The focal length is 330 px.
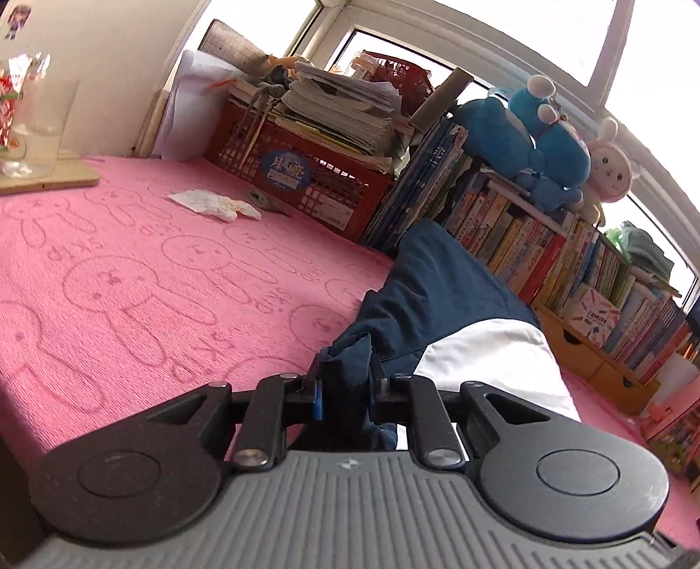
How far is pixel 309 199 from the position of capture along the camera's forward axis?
0.58 metres

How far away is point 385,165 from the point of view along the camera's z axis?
0.47 metres

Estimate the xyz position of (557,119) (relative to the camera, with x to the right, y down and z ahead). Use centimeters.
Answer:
(42.4, -33.2, 50.3)

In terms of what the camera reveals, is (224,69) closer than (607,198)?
Yes

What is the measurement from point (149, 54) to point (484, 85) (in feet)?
2.41

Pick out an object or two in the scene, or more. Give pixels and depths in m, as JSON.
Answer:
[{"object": "red crate", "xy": [302, 175], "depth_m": 0.570}, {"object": "pink rabbit-patterned cloth", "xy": [131, 280], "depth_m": 0.184}]

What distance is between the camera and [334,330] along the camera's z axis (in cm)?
27.2

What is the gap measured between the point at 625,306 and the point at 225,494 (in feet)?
2.73

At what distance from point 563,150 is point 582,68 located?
34.6 cm

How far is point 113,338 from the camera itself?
13.8 cm

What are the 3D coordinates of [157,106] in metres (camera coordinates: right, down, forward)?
(-0.310, -0.286, 0.407)

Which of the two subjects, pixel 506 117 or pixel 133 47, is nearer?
pixel 133 47

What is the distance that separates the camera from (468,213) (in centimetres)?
58.1

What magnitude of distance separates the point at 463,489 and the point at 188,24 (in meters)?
0.59

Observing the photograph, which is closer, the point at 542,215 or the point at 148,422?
the point at 148,422

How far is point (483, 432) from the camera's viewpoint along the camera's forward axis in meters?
0.07

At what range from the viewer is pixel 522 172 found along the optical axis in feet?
1.81

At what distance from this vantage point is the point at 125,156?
41.0cm
